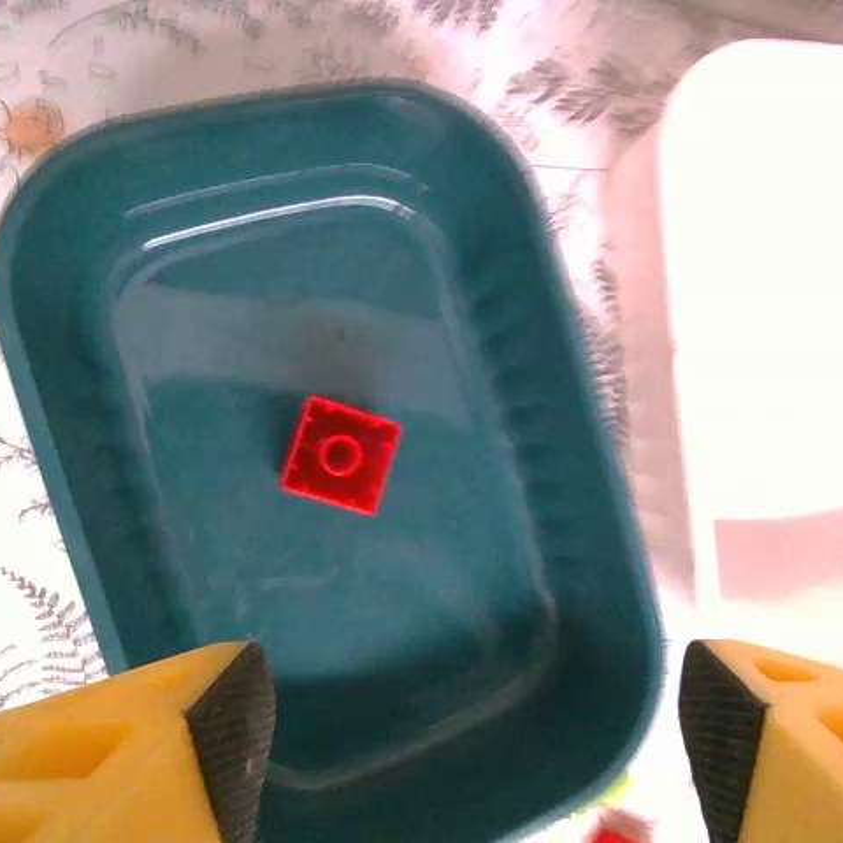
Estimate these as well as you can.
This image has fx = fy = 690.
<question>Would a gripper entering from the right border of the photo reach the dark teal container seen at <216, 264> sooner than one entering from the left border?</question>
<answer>No.</answer>
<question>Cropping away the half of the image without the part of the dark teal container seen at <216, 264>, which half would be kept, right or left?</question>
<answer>Left.</answer>
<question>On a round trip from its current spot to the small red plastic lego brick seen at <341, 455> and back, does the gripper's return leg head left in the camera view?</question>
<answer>No.</answer>
